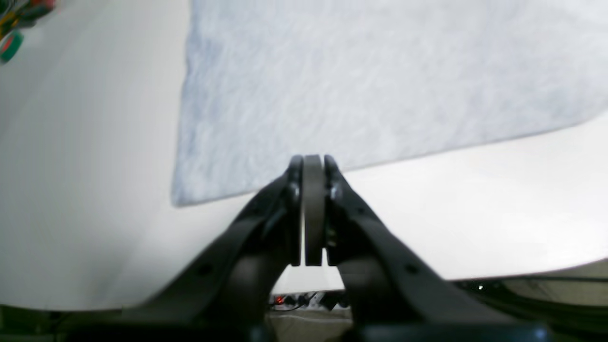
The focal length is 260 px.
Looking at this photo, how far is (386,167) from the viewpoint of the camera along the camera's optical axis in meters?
0.17

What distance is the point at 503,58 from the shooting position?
0.16 metres

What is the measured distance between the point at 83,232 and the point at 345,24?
0.30 metres

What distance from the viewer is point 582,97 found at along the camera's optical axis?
140mm

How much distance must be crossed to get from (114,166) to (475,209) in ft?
1.00

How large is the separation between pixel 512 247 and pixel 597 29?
0.467 ft

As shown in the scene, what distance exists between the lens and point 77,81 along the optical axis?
1.003ft

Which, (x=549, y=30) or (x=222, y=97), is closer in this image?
(x=549, y=30)

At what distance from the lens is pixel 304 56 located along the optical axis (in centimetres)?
21.6

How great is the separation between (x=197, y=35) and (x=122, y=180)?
0.543ft

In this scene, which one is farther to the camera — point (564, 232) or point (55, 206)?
point (55, 206)

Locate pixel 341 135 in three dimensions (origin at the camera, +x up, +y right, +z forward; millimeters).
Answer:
(27, 23, 184)

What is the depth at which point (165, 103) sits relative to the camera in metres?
0.26

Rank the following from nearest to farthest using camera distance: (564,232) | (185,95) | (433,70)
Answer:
(564,232)
(433,70)
(185,95)

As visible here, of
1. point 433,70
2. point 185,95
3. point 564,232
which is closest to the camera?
point 564,232

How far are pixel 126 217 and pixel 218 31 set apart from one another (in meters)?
0.20

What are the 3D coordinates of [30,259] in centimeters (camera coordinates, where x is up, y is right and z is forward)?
(-8.2, -26.7, 24.2)

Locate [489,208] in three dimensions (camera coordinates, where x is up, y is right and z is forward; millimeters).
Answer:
(-19, 98, 139)

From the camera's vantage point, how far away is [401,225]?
0.499ft

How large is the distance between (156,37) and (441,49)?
11.63 inches

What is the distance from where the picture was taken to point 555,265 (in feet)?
0.40

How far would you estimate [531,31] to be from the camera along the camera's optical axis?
0.533ft
